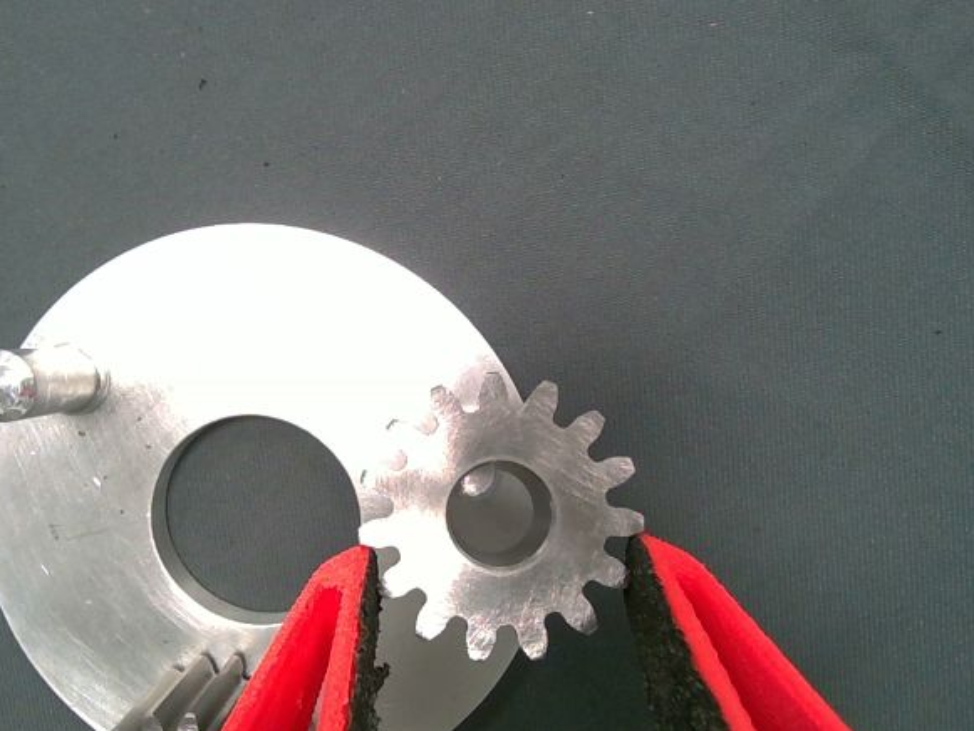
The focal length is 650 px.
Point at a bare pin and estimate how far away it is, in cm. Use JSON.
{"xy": [5, 383], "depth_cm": 12.2}
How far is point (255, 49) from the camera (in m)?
0.15
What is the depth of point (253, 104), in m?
0.15
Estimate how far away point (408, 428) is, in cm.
9.3
